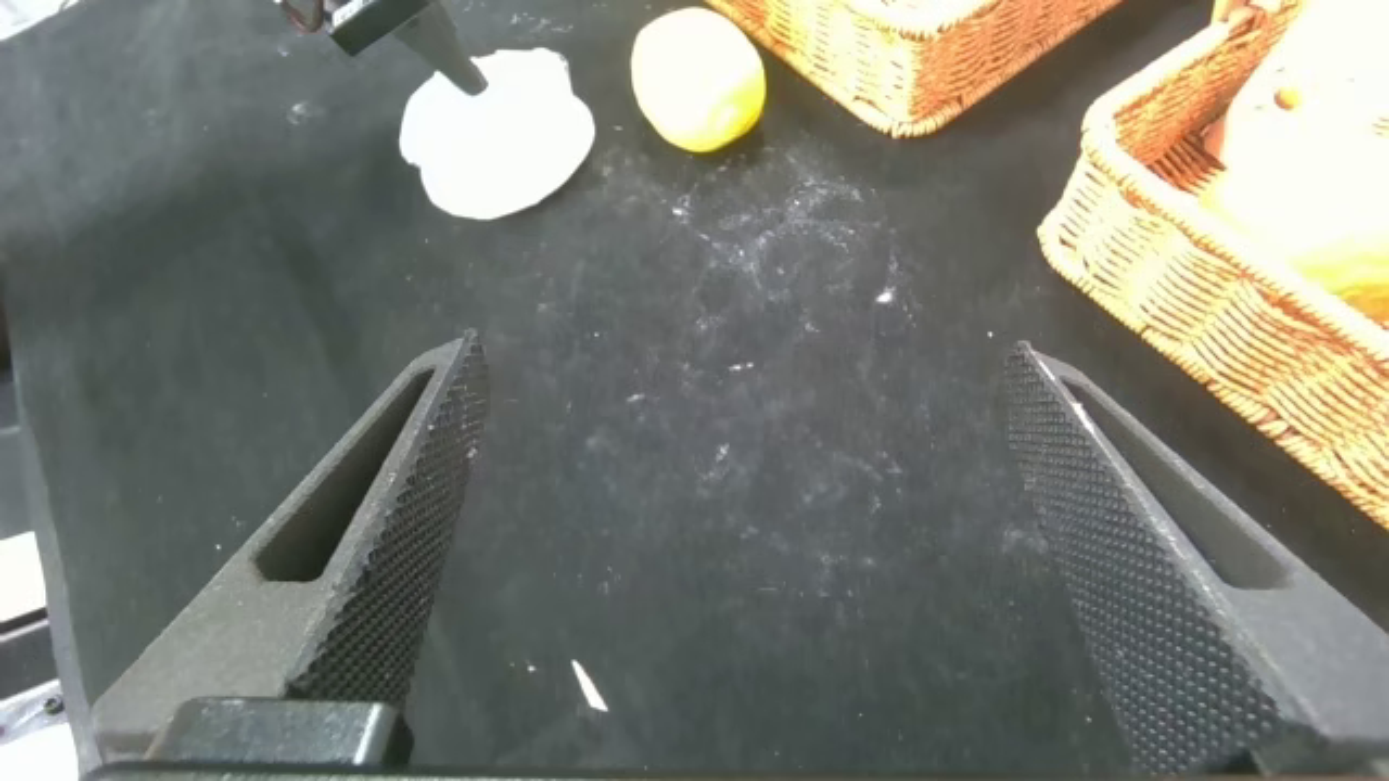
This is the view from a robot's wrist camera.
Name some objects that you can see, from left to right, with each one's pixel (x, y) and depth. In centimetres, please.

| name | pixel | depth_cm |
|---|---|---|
| white round object | [502, 150] | 39.3 |
| yellow lemon | [697, 79] | 35.0 |
| wicker basket | [906, 68] | 33.7 |
| wicker basket | [1129, 228] | 27.5 |

